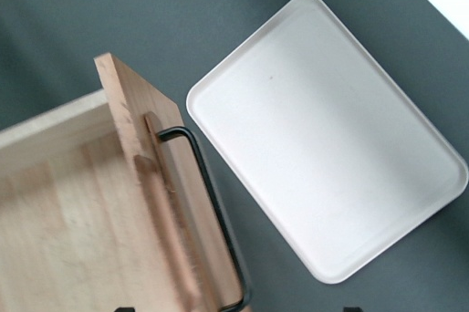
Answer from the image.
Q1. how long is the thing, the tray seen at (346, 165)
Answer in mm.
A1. 390 mm

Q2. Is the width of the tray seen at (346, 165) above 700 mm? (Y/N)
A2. N

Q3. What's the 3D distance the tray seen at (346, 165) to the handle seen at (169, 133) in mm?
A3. 319 mm

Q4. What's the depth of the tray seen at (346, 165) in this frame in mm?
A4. 537 mm

